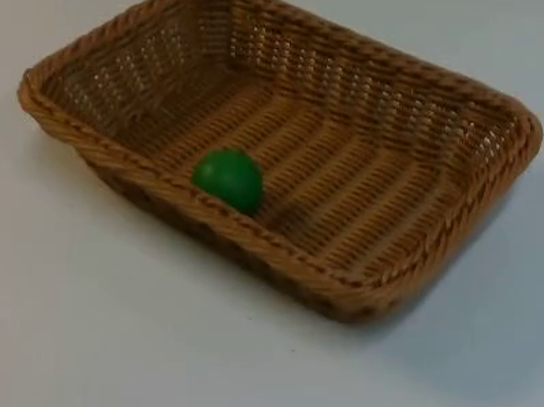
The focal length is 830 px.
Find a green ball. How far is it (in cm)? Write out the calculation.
Location: (227, 175)
Edges: (203, 159), (262, 193)
Size in the image = √((262 − 203)² + (193 − 159)²) = 68 px
True size ≈ 4.2 cm
Depth = focal length × true size ÷ size in the image = 830 × 4.2 ÷ 68 = 51.3 cm
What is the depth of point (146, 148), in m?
0.59
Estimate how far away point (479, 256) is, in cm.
53.3
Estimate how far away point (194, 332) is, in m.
0.49
